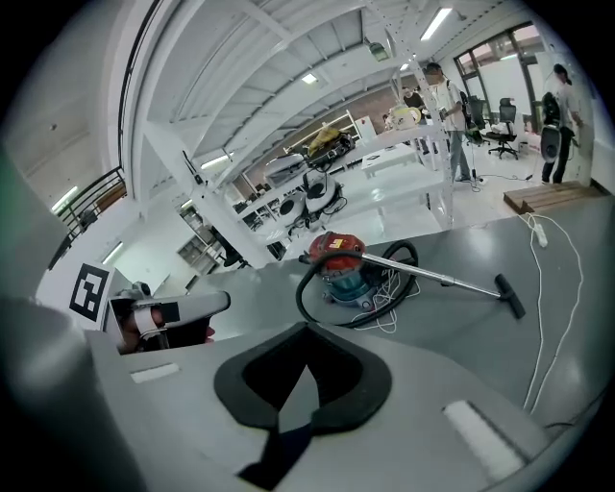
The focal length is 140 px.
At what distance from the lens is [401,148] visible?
4.458 feet

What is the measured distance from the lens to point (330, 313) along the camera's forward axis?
35.92 inches

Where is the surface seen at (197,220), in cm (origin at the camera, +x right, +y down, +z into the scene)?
(-378.1, -97.8, 422.7)

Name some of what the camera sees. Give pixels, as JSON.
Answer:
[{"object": "wooden board", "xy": [548, 197]}]

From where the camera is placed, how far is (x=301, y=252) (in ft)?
6.572

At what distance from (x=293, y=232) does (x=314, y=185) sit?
47.6 centimetres

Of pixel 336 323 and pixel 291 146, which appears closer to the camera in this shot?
pixel 336 323

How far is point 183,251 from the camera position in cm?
363.6

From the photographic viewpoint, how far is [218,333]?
1.338 m

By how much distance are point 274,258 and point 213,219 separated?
3.084 feet

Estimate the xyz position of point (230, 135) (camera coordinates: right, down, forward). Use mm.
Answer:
(-927, -1355, 1351)

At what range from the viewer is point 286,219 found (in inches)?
53.84

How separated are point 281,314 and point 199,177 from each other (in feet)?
5.297

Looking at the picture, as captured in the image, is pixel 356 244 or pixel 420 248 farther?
pixel 420 248

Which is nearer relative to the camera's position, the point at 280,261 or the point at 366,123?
the point at 280,261

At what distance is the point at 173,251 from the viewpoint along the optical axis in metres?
3.389

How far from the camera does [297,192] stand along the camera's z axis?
4.864ft

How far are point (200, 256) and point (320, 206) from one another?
4.507 meters
